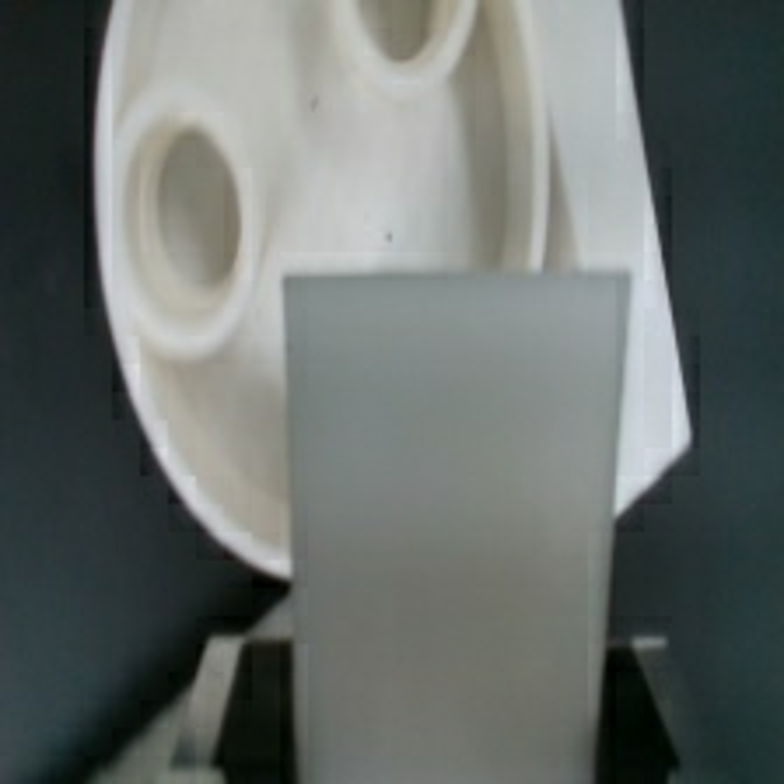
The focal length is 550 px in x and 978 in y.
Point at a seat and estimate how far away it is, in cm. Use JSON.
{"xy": [316, 211], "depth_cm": 14.7}
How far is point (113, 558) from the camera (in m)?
0.157
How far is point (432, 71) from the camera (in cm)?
14.4
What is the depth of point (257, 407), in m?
0.148
